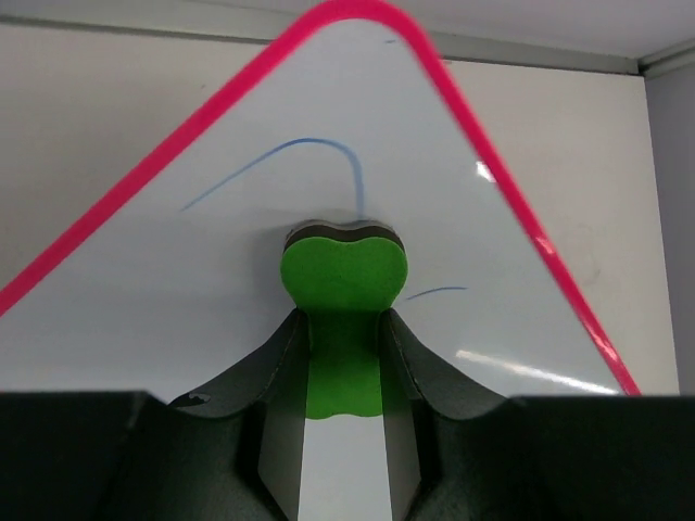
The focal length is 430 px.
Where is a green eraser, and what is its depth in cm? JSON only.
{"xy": [343, 271], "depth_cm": 13.4}
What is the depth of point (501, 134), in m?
0.434
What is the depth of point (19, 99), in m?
0.222
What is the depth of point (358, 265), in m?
0.133
